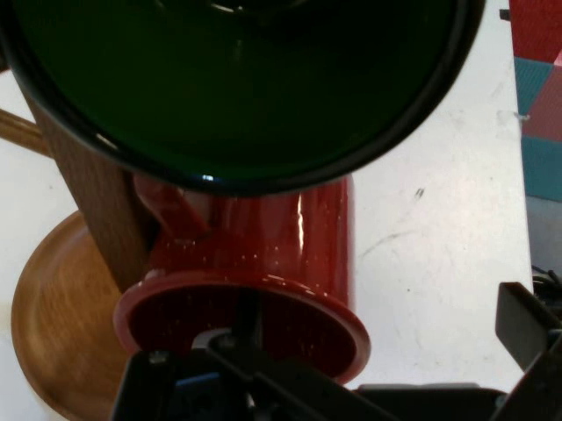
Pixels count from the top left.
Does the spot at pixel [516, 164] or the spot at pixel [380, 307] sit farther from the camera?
the spot at pixel [516, 164]

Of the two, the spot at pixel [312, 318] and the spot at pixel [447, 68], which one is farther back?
the spot at pixel [312, 318]

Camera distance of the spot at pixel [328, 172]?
about 12.0 centimeters

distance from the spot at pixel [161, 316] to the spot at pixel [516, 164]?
about 26.9 centimeters

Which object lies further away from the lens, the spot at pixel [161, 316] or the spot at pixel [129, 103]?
the spot at pixel [161, 316]

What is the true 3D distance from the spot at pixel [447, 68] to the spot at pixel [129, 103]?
about 7.0 centimeters

